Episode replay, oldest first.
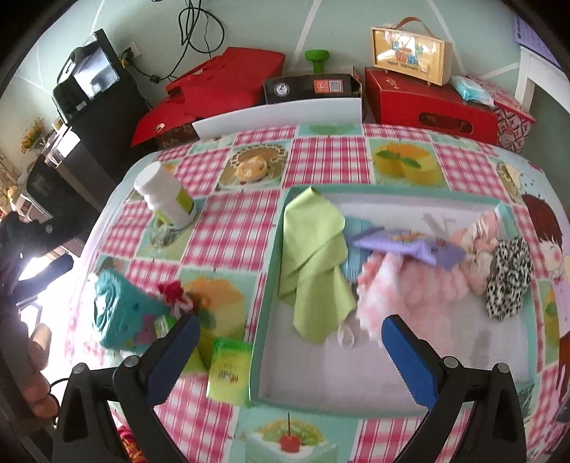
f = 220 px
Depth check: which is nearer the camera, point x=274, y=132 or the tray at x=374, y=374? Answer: Going with the tray at x=374, y=374.
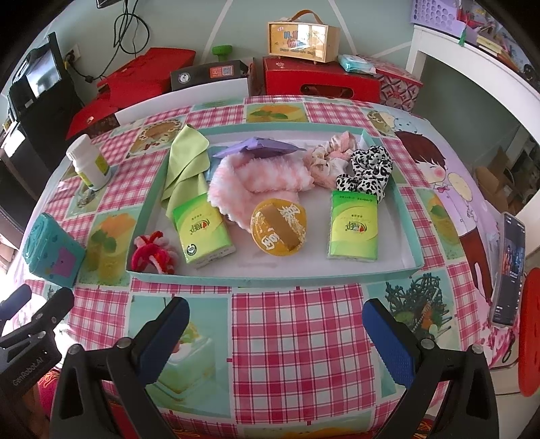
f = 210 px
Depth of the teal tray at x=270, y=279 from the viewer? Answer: The camera is 16.7 centimetres from the teal tray at x=270, y=279.
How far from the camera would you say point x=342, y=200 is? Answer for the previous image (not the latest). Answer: That's 25.4 centimetres.
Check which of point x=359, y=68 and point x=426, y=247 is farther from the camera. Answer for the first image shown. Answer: It's point x=359, y=68.
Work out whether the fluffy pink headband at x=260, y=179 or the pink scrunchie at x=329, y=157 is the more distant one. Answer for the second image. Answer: The pink scrunchie lies farther out.
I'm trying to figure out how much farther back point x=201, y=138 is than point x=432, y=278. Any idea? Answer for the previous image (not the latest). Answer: 32.7 centimetres more distance.
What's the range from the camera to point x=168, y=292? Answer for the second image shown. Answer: The depth is 18.5 centimetres.
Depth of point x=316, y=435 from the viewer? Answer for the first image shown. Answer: I'd say 14.4 centimetres.
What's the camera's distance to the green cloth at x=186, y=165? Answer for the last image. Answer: The green cloth at x=186, y=165 sits about 23.0 centimetres away.
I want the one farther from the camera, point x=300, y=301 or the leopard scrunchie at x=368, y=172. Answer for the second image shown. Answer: The leopard scrunchie at x=368, y=172, by depth.
